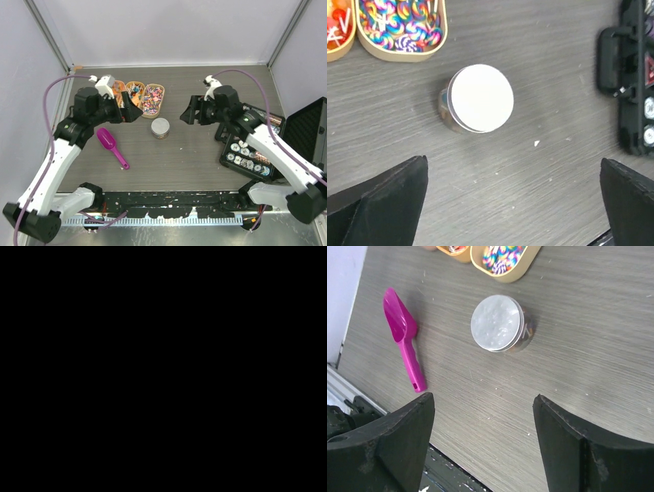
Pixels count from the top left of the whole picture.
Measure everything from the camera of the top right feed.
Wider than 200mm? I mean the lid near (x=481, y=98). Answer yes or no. no
